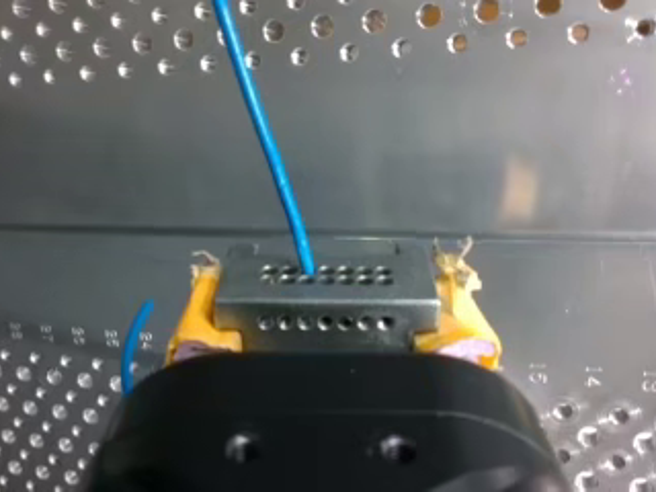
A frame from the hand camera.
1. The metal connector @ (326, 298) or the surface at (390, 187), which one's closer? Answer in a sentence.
Of the surface at (390, 187) and the metal connector @ (326, 298), the shallower in depth is the metal connector @ (326, 298).
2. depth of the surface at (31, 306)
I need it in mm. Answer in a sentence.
From where the picture was taken, the surface at (31, 306) is about 316 millimeters away.
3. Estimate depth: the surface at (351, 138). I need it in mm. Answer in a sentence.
The distance from the camera to the surface at (351, 138) is 241 millimeters.
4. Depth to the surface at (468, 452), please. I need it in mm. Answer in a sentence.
The surface at (468, 452) is at a depth of 73 millimeters.
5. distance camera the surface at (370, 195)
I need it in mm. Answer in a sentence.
The camera sees the surface at (370, 195) at a depth of 245 millimeters.
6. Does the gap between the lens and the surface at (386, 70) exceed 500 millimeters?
No.
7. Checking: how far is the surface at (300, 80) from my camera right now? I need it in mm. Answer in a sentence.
The range from the camera to the surface at (300, 80) is 242 millimeters.
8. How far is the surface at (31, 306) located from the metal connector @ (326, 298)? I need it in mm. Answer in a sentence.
The distance from the surface at (31, 306) to the metal connector @ (326, 298) is 251 millimeters.
